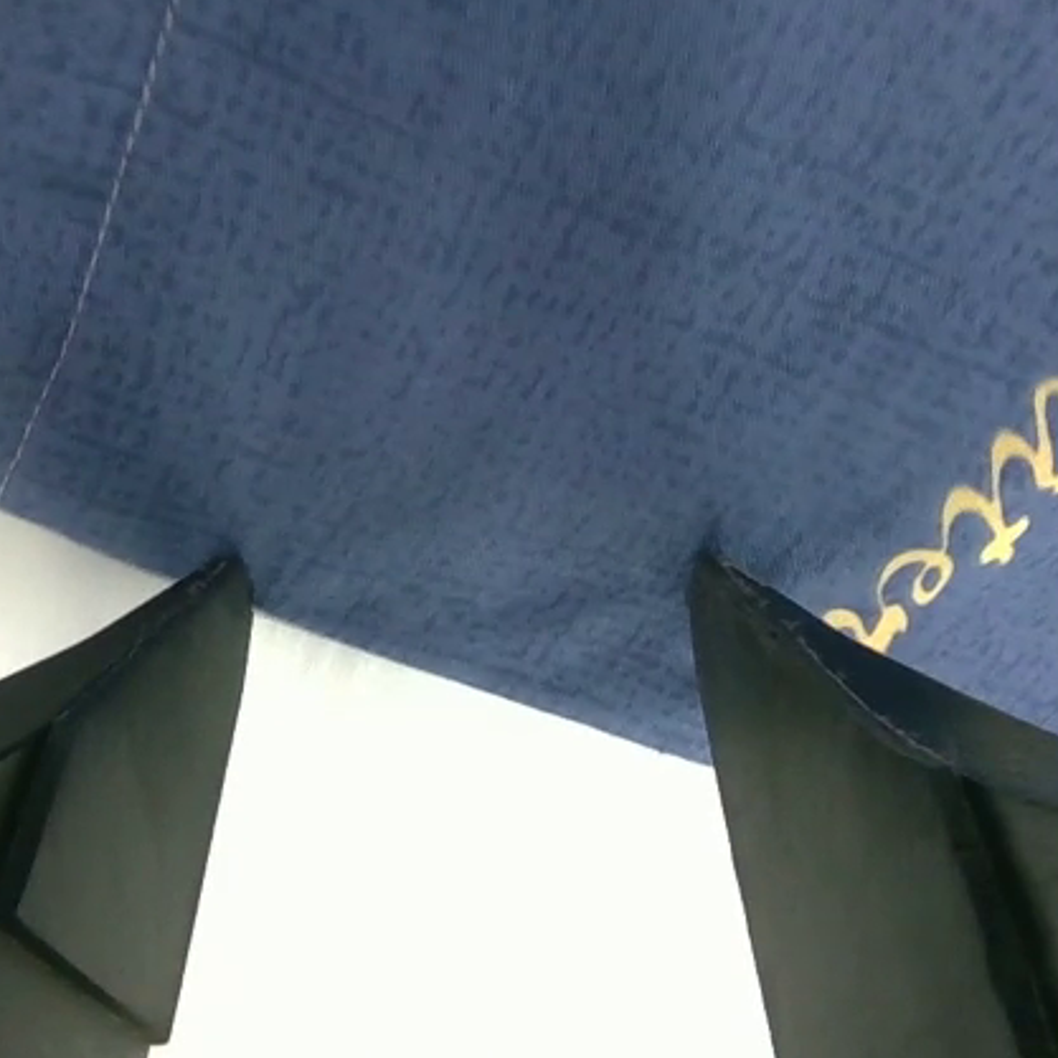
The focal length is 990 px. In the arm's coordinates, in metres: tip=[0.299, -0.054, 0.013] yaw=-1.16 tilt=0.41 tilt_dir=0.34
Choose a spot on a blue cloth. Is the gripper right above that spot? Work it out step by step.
Blue cloth: at (460, 234)
Where the gripper would land: (465, 585)
Error right in the image ≈ -0.001 m
Error up in the image ≈ 0.054 m
Image right, in the arm's axes = (cos(yaw), sin(yaw)) = (cos(-1.16), sin(-1.16)) = (0.399, -0.917)
Image up, in the arm's axes = (-sin(yaw), cos(yaw)) = (0.917, 0.399)
Move = error right · image right + error up · image up = -0.001 · (0.399, -0.917) + 0.054 · (0.917, 0.399) = (0.049, 0.022) m
Goal = tip + move = (0.299, -0.054) + (0.049, 0.022) = (0.348, -0.032) m
Length of the move = √(0.049² + 0.022²) = 0.054 m
Lined up (within 0.02 m)? 0.054 ≥ 0.02, so no
